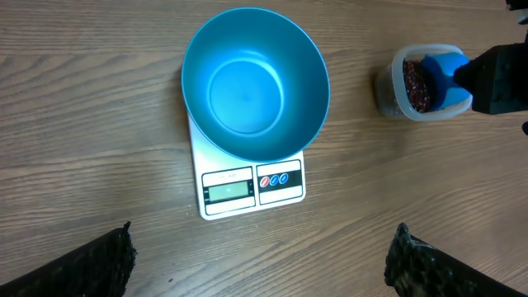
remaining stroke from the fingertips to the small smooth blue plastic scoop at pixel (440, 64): 34 centimeters.
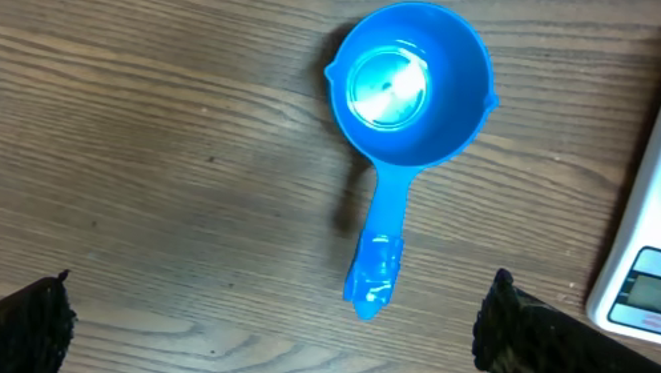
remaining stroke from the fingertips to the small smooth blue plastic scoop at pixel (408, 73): 19 centimeters.
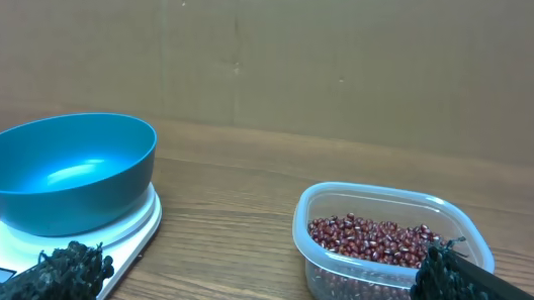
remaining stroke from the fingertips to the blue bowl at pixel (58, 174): 25 centimeters.
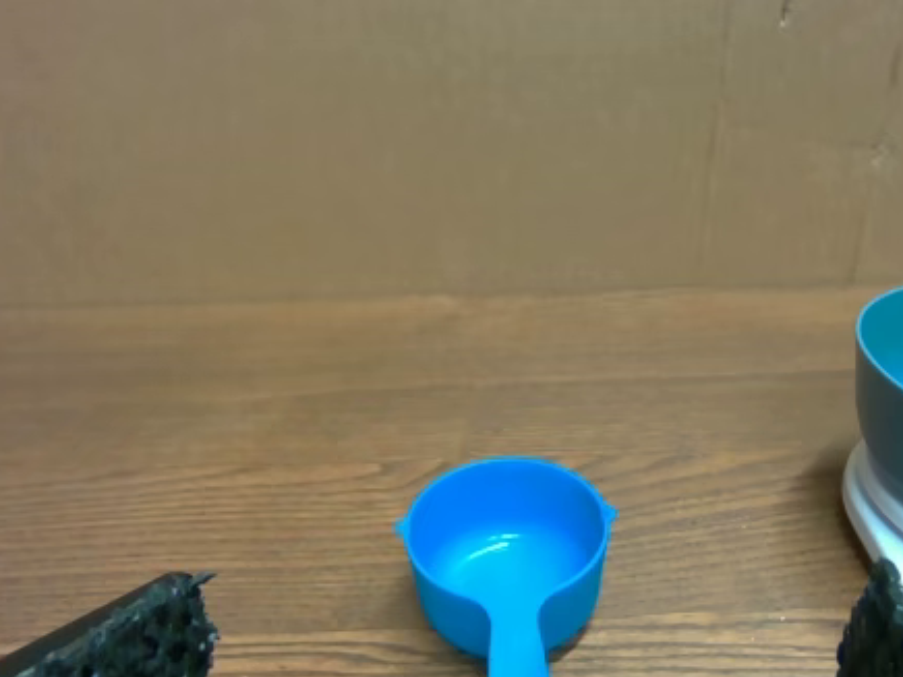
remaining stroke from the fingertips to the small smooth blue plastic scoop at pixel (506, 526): 19 centimeters.
